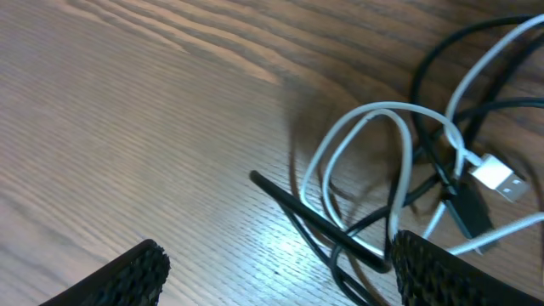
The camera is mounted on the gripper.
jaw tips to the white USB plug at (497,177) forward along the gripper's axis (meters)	0.055
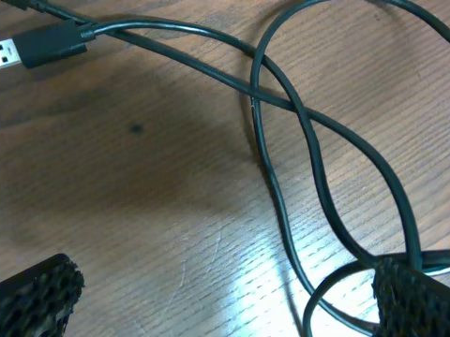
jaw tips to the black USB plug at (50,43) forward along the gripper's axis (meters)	0.088
